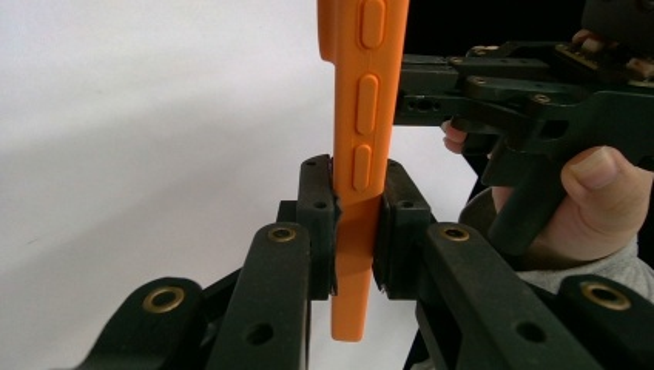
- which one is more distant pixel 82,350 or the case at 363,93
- pixel 82,350
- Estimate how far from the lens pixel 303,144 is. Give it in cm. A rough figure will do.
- 28 centimeters
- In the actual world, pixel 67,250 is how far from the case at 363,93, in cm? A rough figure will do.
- 15 centimeters
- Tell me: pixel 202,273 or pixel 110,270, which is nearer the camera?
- pixel 110,270
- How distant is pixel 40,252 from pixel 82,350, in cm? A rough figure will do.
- 4 centimeters
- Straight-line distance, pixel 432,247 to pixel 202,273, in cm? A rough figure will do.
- 14 centimeters
